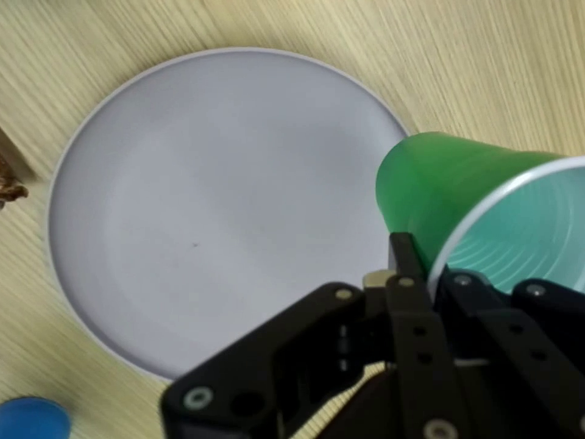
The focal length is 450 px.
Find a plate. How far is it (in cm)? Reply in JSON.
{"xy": [212, 212], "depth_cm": 31.2}
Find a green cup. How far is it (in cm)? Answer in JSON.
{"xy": [516, 215], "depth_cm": 20.6}
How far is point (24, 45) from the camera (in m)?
0.250
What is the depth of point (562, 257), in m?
0.188
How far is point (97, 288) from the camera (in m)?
0.312
